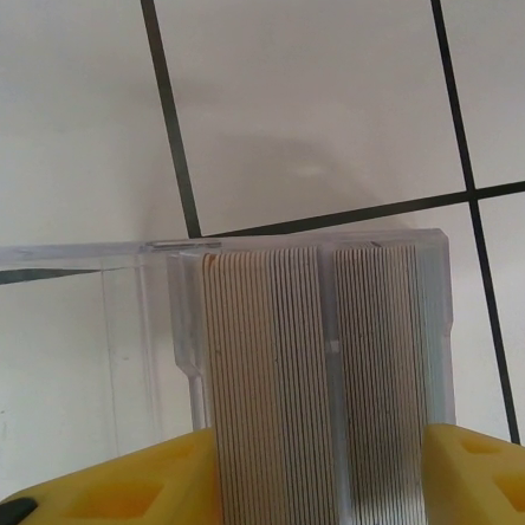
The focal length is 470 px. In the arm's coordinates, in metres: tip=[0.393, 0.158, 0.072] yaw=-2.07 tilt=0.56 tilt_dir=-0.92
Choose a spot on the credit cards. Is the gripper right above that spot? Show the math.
Credit cards: pixel (295, 380)
Going straight down, the gripper lands at: (328, 450)
Error right in the picture ~ -0.007 m
Error up in the picture ~ 0.015 m
Picture right, in the arm's axes = (cos(yaw), sin(yaw)) = (cos(-2.07), sin(-2.07)) = (-0.479, -0.878)
Picture up, in the arm's axes = (-sin(yaw), cos(yaw)) = (0.878, -0.479)
Move = error right * picture right + error up * picture up = -0.007 * (-0.479, -0.878) + 0.015 * (0.878, -0.479) = (0.017, -0.001) m
New position = tip + move = (0.393, 0.158) + (0.017, -0.001) = (0.410, 0.157) m
Length of the move = sqrt(0.017**2 + (-0.001)**2) = 0.017 m
Lined up (within 0.02 m)? 0.017 < 0.02, so yes
